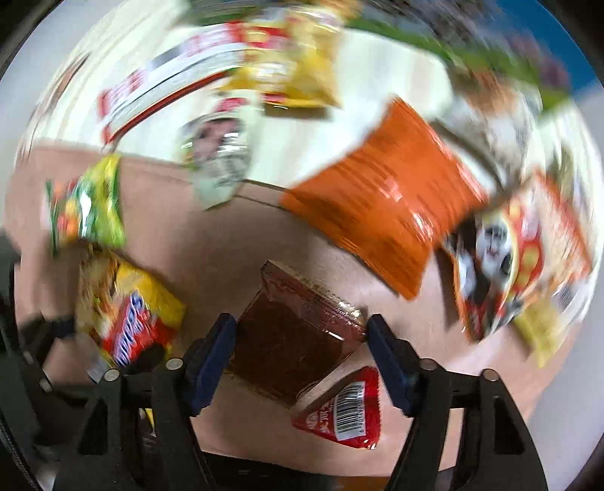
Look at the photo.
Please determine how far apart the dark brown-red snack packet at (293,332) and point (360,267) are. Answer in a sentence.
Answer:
The dark brown-red snack packet at (293,332) and point (360,267) are 0.049 m apart.
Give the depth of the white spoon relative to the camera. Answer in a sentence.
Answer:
There isn't a white spoon in this view.
